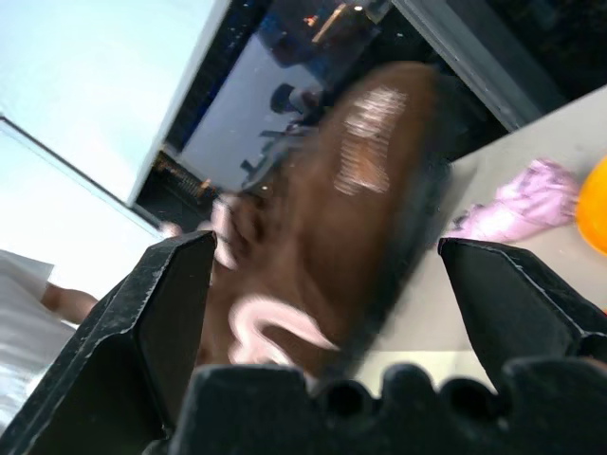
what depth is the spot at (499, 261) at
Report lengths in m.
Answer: approximately 0.076 metres
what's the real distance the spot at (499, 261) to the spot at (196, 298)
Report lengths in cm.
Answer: approximately 6.4 centimetres
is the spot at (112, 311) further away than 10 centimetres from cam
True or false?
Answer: false
